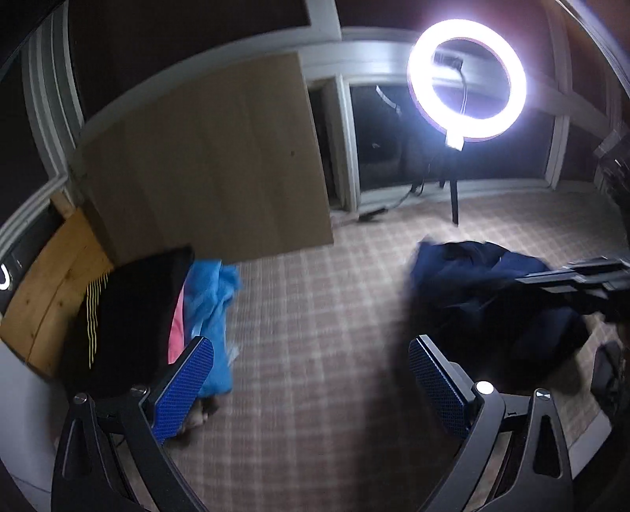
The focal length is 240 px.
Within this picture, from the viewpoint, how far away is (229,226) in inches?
17.56

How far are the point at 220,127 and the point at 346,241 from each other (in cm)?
32.4

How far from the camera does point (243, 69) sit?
0.959ft

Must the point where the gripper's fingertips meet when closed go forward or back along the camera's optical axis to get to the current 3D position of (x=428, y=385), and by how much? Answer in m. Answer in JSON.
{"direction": "back", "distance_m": 0.050}

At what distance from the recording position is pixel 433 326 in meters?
0.30

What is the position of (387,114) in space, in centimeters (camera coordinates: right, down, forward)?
(16.1, -32.5, 43.8)

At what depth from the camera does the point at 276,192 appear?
1.371 feet

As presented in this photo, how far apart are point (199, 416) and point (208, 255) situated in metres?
0.33

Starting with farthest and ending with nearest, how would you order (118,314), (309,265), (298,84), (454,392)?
(309,265) > (298,84) > (118,314) > (454,392)

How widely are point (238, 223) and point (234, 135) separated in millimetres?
165

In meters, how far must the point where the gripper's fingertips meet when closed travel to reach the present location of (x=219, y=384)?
0.20

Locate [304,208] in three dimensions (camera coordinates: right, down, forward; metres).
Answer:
(-0.016, -0.101, 0.439)

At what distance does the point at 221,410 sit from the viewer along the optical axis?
27.5 centimetres

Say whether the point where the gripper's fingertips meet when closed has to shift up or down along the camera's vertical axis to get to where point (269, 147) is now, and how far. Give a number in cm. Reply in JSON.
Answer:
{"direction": "up", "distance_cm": 23.4}

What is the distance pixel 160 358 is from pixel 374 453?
0.835 feet

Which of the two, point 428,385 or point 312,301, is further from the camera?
point 312,301

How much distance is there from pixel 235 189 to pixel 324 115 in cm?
23.6

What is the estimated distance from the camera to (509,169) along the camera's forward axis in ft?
1.76

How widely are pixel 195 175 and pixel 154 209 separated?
11.9 centimetres

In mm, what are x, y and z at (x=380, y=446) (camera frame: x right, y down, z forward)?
(79, 214, 218)

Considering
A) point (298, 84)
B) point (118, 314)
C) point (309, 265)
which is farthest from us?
point (309, 265)

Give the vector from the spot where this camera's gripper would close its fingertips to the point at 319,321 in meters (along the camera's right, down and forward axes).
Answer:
(0.010, 0.053, 0.232)

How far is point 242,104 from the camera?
0.33 m

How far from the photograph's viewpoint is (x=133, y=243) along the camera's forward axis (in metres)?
0.43

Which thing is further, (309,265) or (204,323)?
(309,265)

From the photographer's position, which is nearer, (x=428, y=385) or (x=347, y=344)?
(x=428, y=385)

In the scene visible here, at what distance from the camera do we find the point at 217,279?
12.01 inches
